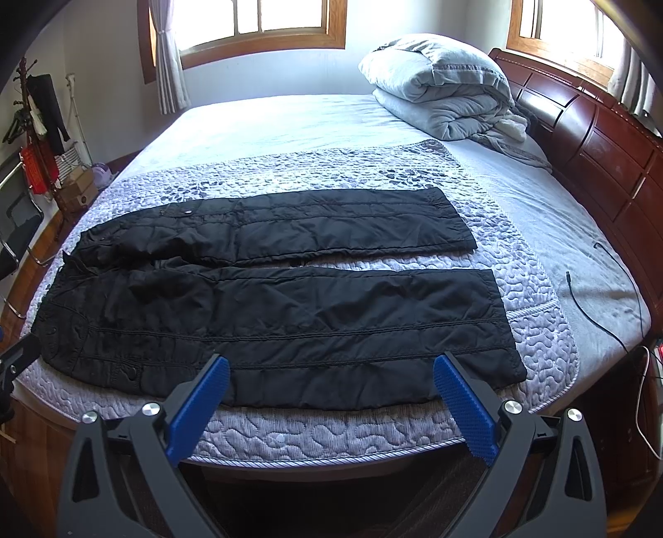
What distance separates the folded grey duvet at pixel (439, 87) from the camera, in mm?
Depth: 733 millimetres.
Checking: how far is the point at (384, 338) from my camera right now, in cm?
The camera is 30.8 centimetres from the point at (384, 338).
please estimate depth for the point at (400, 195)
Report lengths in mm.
The point at (400, 195) sits about 513 millimetres away.
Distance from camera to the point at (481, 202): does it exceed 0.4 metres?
Yes
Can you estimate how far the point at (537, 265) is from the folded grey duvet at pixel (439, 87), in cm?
That's roughly 81.5 centimetres.
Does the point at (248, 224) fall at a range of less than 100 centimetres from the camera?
Yes
